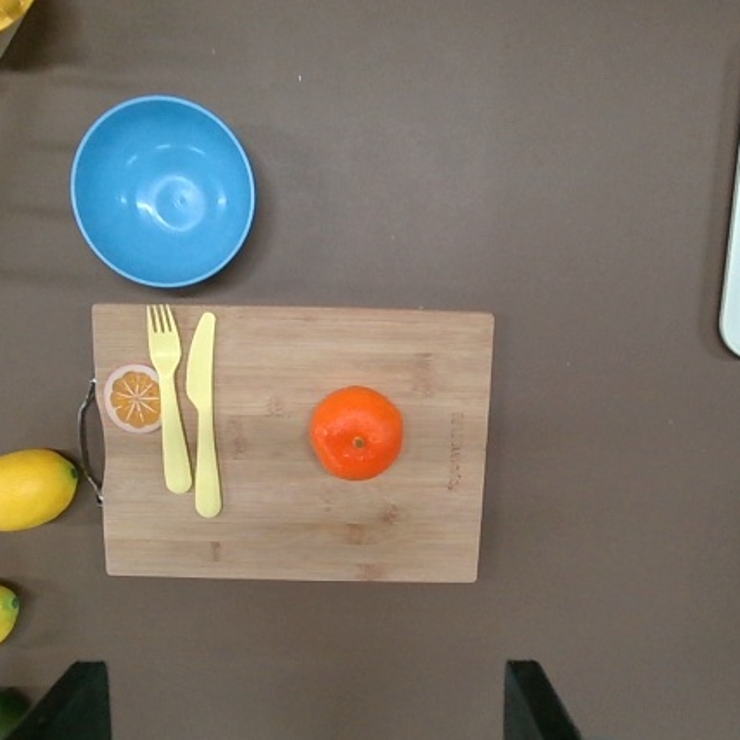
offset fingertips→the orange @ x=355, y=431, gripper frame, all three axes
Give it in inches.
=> 0.5 in right, 1.0 in up, 13.8 in forward
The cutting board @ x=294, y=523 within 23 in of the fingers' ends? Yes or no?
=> Yes
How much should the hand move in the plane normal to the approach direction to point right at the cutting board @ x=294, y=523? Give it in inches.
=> 1.6 in left, 2.5 in down
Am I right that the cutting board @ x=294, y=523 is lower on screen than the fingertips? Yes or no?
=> No
